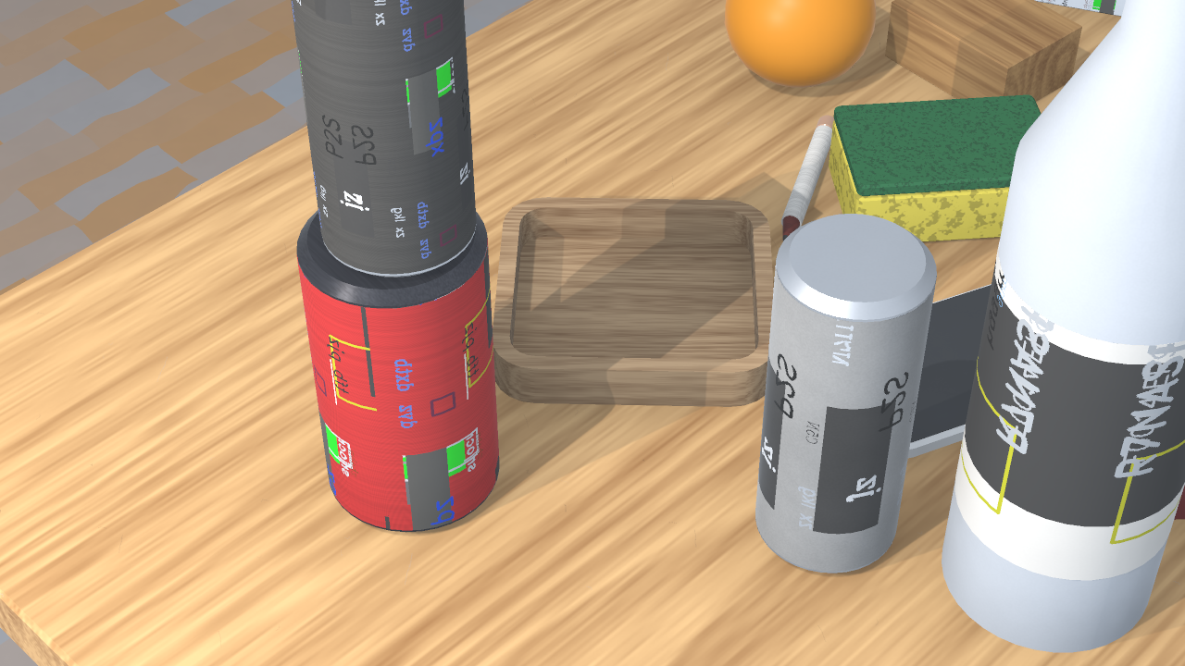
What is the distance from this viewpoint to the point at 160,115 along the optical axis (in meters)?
2.186

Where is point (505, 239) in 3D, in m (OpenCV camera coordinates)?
(-0.037, -0.040, 0.817)

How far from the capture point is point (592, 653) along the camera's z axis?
68.0cm

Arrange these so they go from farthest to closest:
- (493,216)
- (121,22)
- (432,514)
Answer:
(121,22) > (493,216) > (432,514)

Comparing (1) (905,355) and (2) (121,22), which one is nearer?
(1) (905,355)

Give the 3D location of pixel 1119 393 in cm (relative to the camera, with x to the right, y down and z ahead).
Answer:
(16.3, 1.9, 59.1)

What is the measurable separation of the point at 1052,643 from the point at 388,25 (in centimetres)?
31.9

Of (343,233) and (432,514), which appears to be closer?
(343,233)

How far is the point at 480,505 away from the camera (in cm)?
73.2

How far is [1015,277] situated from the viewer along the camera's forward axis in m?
0.593

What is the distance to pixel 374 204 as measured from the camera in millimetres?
617

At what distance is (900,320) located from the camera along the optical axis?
0.620m

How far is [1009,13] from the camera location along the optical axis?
918 mm

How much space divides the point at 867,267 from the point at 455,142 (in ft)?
0.461

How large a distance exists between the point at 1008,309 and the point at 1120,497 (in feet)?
0.252

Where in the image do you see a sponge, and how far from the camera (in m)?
(930, 162), 0.830 m

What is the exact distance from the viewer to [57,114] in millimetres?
2187

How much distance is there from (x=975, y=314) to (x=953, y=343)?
2.1cm
